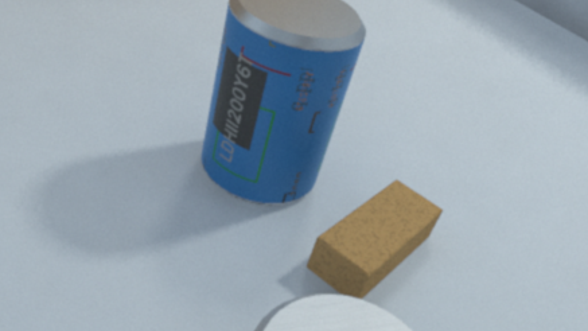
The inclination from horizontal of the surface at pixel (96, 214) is 0 deg.
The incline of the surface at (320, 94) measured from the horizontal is 90 deg.
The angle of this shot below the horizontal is 36 deg.
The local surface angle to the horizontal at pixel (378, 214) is 0 deg.
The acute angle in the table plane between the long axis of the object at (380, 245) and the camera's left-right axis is 51 deg.
